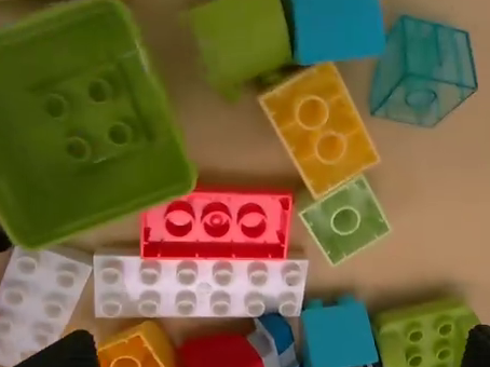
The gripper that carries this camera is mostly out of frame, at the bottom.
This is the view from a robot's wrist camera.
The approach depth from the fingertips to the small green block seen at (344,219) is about 9.2 centimeters.
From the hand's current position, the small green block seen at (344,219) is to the right.
